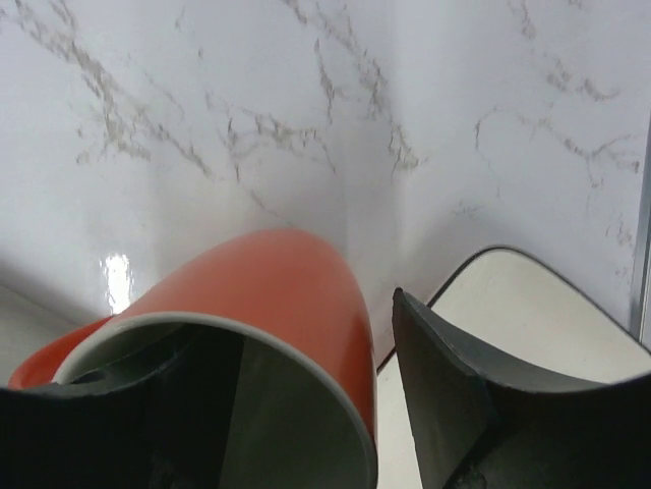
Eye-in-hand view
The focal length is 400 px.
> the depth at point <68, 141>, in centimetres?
Roughly 17.9 cm from the viewpoint.
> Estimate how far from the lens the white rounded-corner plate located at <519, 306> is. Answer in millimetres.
It's 210 mm away.
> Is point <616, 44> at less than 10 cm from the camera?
no
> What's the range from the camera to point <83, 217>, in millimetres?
Close to 185 mm.
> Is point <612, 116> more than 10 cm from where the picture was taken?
yes
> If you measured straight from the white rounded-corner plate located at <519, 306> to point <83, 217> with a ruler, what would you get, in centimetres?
Just about 22.3 cm.
